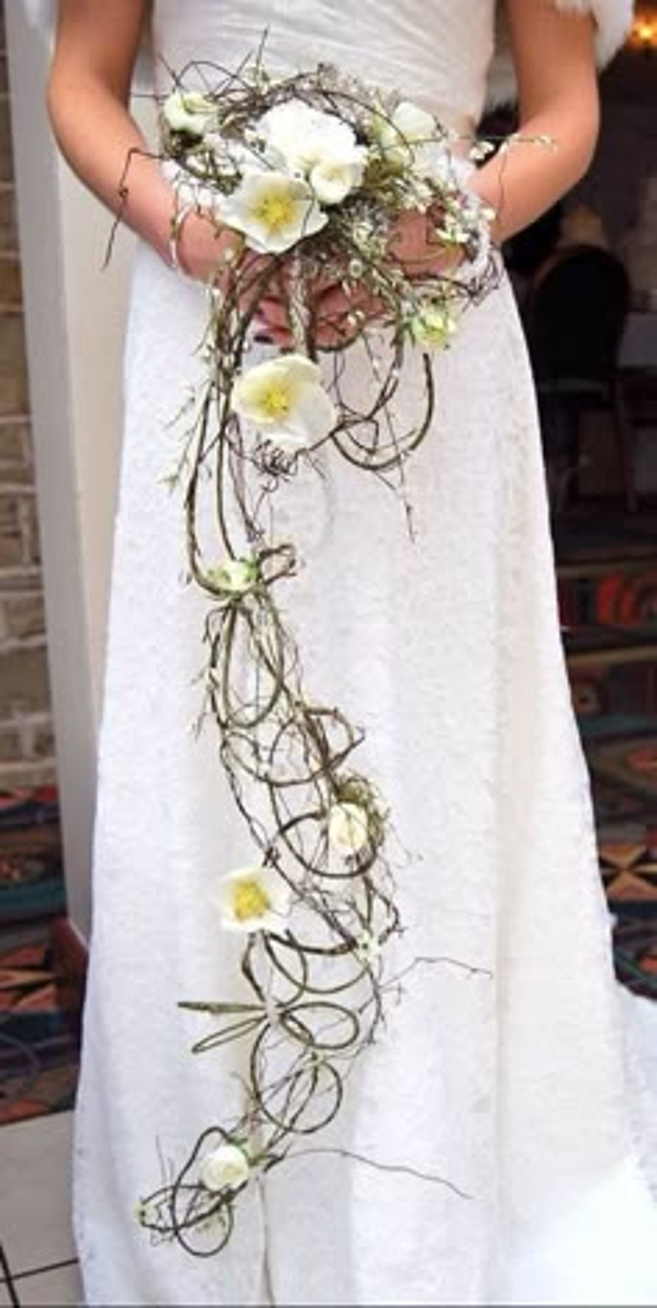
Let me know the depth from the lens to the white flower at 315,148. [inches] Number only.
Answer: 64.3
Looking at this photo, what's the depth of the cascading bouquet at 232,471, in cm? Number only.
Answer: 183.3
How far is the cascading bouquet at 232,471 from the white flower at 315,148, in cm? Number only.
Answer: 30.8
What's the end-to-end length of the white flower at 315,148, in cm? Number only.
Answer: 8.5
